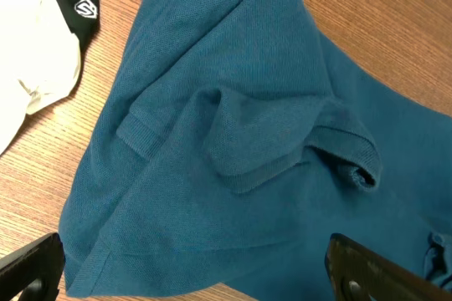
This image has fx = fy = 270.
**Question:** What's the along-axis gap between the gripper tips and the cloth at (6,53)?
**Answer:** Around 0.117m forward.

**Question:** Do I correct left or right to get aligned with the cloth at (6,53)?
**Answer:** Easy: left.

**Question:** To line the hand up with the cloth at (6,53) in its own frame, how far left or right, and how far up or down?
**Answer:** Move 0.126m left and 0.052m up.

